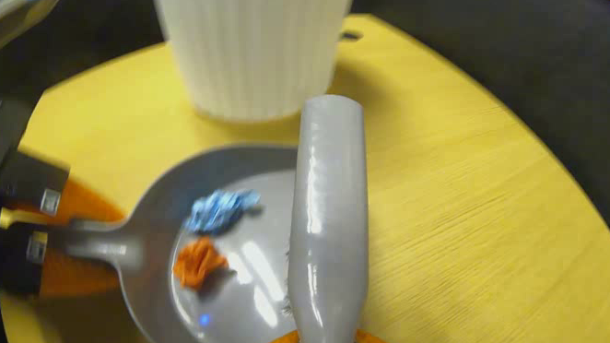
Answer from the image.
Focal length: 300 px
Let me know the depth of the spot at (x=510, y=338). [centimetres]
Depth: 16.8 cm.
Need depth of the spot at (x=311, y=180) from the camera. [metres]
About 0.130 m.
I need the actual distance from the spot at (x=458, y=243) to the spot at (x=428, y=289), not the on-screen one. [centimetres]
About 5.5 cm apart.
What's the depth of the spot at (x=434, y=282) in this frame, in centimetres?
Its depth is about 20.4 cm.
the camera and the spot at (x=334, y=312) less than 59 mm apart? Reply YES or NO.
NO.
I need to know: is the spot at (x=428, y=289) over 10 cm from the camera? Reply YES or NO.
YES.
